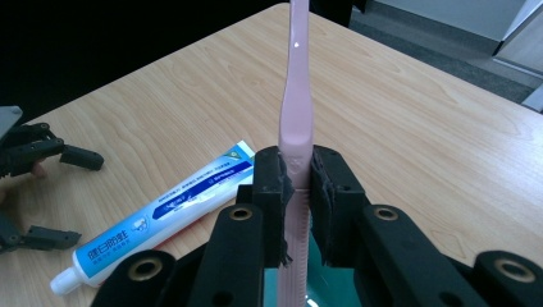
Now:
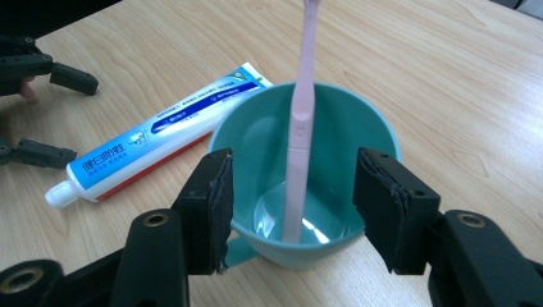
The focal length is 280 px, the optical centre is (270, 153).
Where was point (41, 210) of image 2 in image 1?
[44, 294]
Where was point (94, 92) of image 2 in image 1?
[99, 168]
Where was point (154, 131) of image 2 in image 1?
[155, 216]
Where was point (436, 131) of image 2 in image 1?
[416, 210]
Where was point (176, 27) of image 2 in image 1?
[177, 101]
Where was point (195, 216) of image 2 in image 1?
on the gripper
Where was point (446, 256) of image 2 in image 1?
on the gripper
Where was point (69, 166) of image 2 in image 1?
[75, 255]
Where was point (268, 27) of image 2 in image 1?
[261, 103]
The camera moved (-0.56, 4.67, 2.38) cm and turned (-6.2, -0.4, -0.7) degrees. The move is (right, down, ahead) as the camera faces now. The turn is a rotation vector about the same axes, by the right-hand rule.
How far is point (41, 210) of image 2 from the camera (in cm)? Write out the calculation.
Same point in image 1: (44, 294)
Lens distortion: small
Corrected for the turn = (44, 294) rotated by (6.2, 0.4, 0.7) degrees = (56, 255)
Shift in y = 255 − 210 = 45 px
Pixels from centre = 255 − 153 = 102 px
Depth = (focal length × move down − pixels from centre × move ahead) / shift = (280 × 4.67 − 102 × 2.38) / 45 = (1307.6 − 242.76) / 45 = 1064.84 / 45 = 23.7 cm
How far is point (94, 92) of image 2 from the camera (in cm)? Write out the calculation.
Same point in image 1: (99, 168)
Lens distortion: small
Corrected for the turn = (99, 168) rotated by (6.2, 0.4, 0.7) degrees = (102, 136)
Shift in y = 136 − 92 = 44 px
Pixels from centre = 136 − 153 = -17 px
Depth = (focal length × move down − pixels from centre × move ahead) / shift = (280 × 4.67 − (-17) × 2.38) / 44 = (1307.6 − (-40.46)) / 44 = 1348.06 / 44 = 30.6 cm
